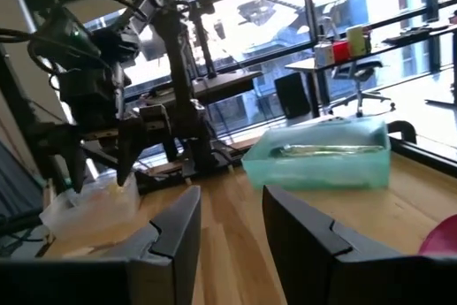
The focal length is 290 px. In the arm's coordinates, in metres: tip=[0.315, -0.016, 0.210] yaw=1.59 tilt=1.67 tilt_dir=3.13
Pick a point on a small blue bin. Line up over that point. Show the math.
Small blue bin: pixel (351, 171)
Going straight down, the gripper lands: below the image
Offset right in the image ≈ 0.180 m
Offset up in the image ≈ 0.343 m
Image right, in the arm's axes = (cos(yaw), sin(yaw)) = (cos(1.59), sin(1.59)) = (-0.019, 1.000)
Image up, in the arm's axes = (-sin(yaw), cos(yaw)) = (-1.000, -0.019)
Move = offset right × image right + offset up × image up = 0.180 × (-0.019, 1.000) + 0.343 × (-1.000, -0.019) = (-0.346, 0.173) m
New position = tip + move = (0.315, -0.016) + (-0.346, 0.173) = (-0.031, 0.157) m
Distance to move = √((-0.346)² + 0.173²) = 0.387 m
Lined up before moving (within 0.02 m)? 0.387 ≥ 0.02, so no
